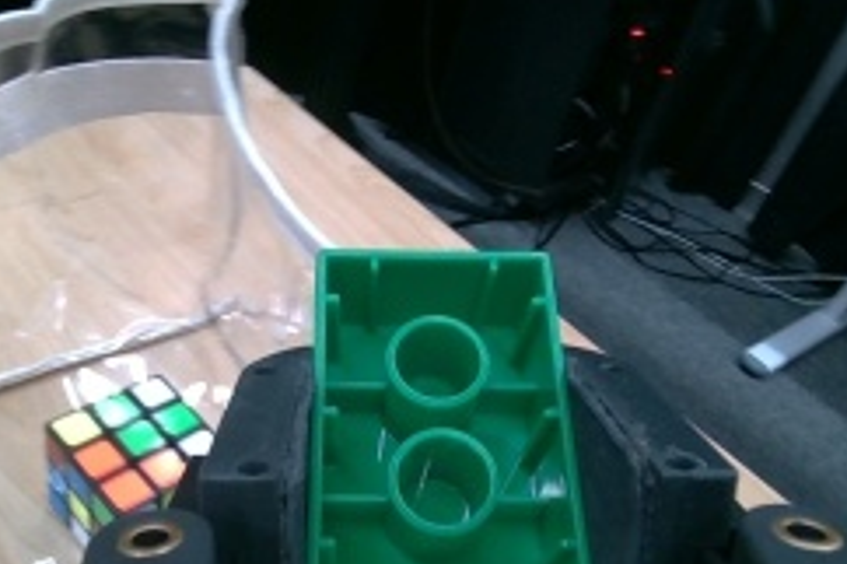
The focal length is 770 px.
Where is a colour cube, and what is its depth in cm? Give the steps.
Location: (127, 443)
Opposite edges: (50, 489), (200, 421)
Size in pixels = √((200 − 50)² + (489 − 421)²) = 165 px
Physical size ≈ 6.9 cm
Depth = focal length × physical size ÷ size in pixels = 770 × 6.9 ÷ 165 = 32.2 cm
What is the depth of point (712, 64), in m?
1.97
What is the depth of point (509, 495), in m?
0.09
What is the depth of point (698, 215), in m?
2.10
